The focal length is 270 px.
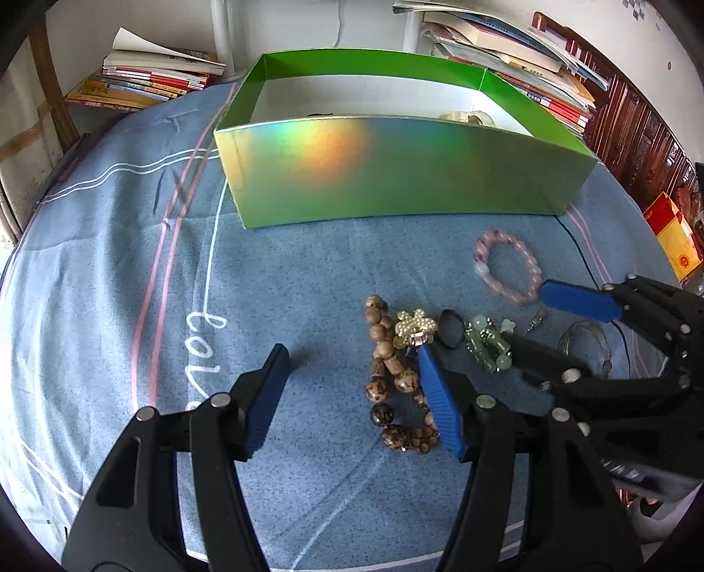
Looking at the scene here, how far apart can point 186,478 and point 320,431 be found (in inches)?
2.99

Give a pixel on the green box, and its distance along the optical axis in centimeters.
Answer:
(395, 176), 14.6 centimeters

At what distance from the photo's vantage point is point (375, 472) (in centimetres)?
9.9

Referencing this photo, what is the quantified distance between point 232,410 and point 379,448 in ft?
0.234

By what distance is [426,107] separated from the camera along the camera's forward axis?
28.5 cm

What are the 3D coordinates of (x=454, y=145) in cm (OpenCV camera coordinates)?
(5.7, -7.4, 12.9)

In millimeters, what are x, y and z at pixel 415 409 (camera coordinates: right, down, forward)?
(30, 62, 116)

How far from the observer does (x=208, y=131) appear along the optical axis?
239mm

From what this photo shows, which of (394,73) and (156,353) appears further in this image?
(394,73)

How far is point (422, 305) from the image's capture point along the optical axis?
146 millimetres

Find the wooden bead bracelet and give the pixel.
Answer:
(386, 379)

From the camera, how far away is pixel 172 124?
0.258 meters

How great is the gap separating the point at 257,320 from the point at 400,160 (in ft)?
0.378

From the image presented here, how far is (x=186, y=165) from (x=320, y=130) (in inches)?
6.75

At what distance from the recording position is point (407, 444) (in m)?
0.103

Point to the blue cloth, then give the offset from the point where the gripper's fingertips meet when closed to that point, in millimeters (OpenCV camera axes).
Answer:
(132,273), offset (-151, -39, 12)

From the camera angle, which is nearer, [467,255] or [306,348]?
[306,348]

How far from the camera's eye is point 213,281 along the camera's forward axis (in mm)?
145

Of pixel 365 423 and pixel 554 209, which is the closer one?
pixel 365 423

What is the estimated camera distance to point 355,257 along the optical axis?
0.524 ft
